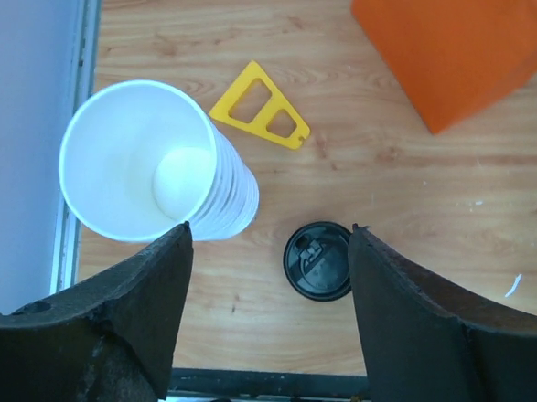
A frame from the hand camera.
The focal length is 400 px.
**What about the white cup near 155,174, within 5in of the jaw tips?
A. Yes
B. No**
B. No

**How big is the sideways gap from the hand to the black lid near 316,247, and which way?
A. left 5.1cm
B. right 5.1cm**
B. right 5.1cm

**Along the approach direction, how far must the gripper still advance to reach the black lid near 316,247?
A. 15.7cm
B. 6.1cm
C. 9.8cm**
A. 15.7cm

